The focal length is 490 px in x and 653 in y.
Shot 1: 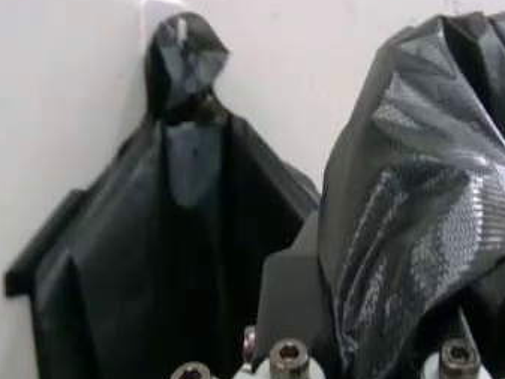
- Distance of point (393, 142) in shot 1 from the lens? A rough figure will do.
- 4in
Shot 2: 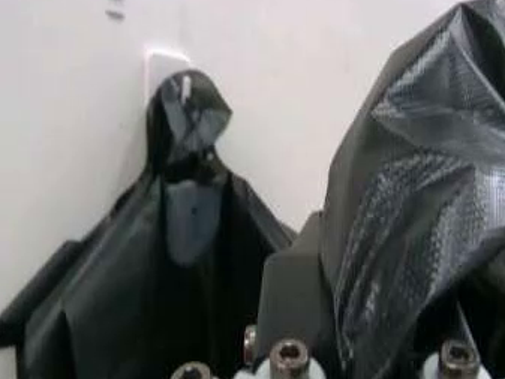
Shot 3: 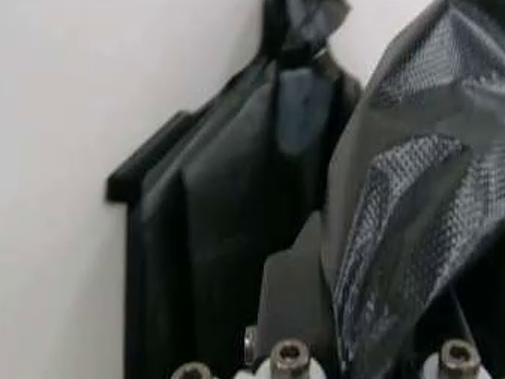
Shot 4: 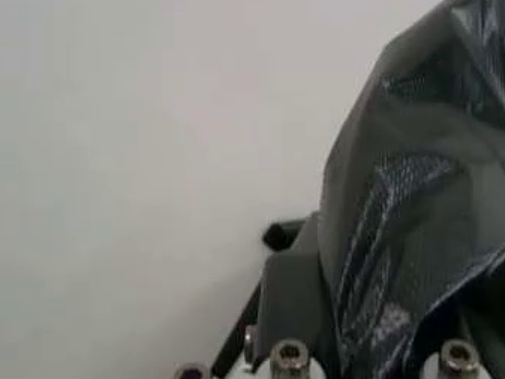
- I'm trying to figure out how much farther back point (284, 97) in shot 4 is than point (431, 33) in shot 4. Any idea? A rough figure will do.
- 10in
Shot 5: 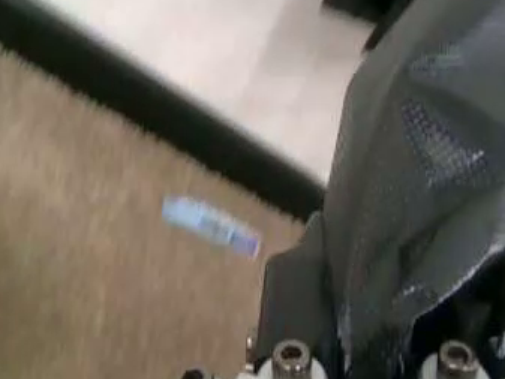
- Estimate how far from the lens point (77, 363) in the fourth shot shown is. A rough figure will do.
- 15in
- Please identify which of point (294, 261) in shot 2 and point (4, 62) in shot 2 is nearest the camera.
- point (294, 261) in shot 2
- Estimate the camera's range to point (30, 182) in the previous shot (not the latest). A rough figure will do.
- 14in
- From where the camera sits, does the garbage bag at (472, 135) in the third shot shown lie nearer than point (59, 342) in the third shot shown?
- yes
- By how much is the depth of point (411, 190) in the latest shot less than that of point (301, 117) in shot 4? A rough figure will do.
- 11in
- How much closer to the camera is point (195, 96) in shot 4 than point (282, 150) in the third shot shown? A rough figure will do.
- 3in
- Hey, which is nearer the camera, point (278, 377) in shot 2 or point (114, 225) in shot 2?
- point (278, 377) in shot 2
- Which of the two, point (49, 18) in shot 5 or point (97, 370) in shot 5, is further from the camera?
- point (49, 18) in shot 5
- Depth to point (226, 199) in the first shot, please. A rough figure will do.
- 18in
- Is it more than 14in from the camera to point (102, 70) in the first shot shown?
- yes
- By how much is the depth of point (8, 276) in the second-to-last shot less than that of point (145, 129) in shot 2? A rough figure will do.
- 5in
